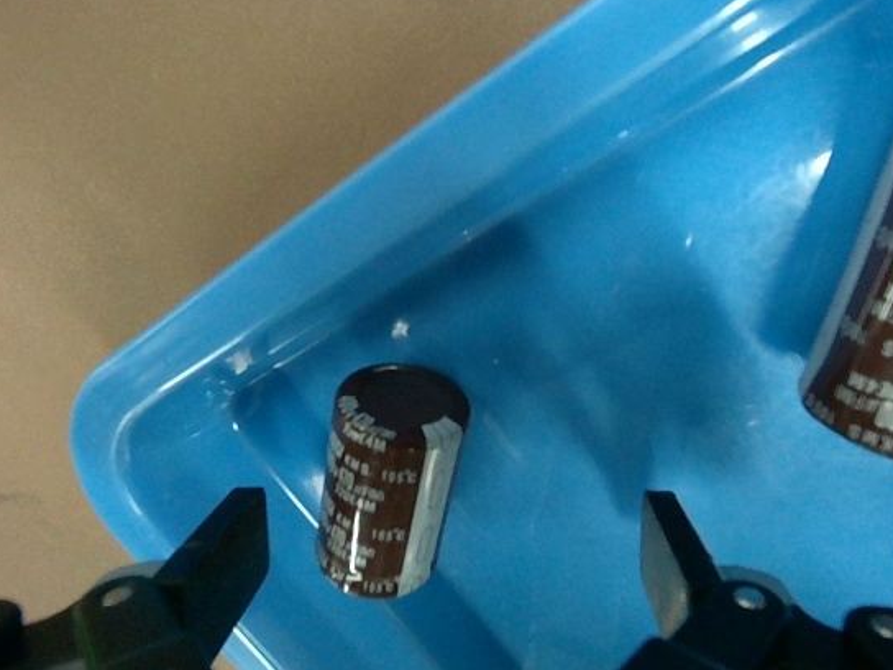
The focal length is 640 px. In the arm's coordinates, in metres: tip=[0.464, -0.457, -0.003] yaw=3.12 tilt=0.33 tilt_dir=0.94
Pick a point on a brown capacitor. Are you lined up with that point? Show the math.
Brown capacitor: at (391, 481)
Where the gripper would land: (454, 525)
Gap right in the picture ≈ -0.005 m
Gap up in the picture ≈ 0.033 m
Picture right, in the arm's axes = (cos(yaw), sin(yaw)) = (cos(3.12), sin(3.12)) = (-1.000, 0.022)
Picture up, in the arm's axes = (-sin(yaw), cos(yaw)) = (-0.022, -1.000)
Move = gap right · picture right + gap up · picture up = -0.005 · (-1.000, 0.022) + 0.033 · (-0.022, -1.000) = (0.004, -0.033) m
Target = tip + move = (0.464, -0.457) + (0.004, -0.033) = (0.468, -0.490) m
Distance to move = √(0.004² + (-0.033)²) = 0.033 m
Lined up (within 0.02 m)? 0.033 ≥ 0.02, so no
